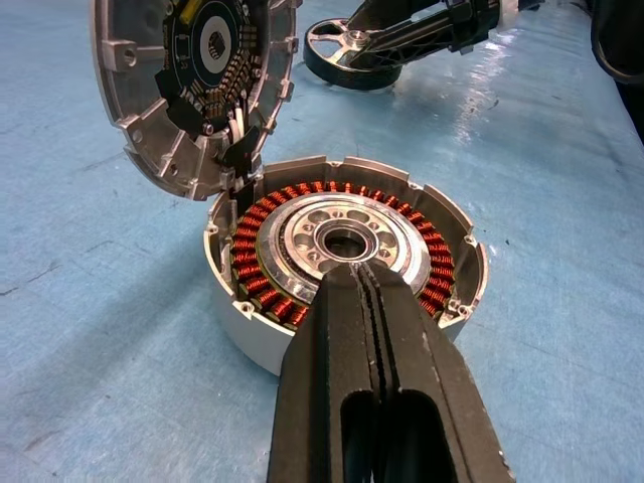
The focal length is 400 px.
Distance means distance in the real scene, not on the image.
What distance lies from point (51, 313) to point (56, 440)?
46 mm

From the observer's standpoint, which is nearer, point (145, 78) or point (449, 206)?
point (145, 78)

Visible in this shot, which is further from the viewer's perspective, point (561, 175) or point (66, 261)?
point (561, 175)

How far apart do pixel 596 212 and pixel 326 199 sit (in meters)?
0.172

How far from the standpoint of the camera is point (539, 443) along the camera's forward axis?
0.123 metres

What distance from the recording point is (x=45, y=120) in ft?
0.737

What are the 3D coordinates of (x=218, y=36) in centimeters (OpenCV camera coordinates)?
(-3.1, -6.3, 11.8)

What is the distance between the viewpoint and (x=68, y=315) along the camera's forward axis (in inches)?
5.30

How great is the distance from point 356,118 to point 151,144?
19.8cm

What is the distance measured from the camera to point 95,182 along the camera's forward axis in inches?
7.43

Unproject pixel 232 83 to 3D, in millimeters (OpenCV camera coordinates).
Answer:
(-30, -54, 132)

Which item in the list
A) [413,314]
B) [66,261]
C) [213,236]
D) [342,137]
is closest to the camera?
[413,314]

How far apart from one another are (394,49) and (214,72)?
213mm

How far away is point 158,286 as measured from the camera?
14.9 cm

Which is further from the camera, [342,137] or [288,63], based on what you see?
[342,137]

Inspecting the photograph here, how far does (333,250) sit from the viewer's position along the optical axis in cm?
14.5

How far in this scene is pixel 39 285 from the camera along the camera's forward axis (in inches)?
5.58

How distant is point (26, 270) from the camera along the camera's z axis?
0.146 metres

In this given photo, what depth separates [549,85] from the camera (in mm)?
399

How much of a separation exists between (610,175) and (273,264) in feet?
0.843

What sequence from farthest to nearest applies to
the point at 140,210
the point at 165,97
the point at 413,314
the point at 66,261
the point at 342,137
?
the point at 342,137 → the point at 140,210 → the point at 66,261 → the point at 165,97 → the point at 413,314

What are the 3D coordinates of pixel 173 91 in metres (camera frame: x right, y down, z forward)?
(-0.041, -0.042, 0.108)
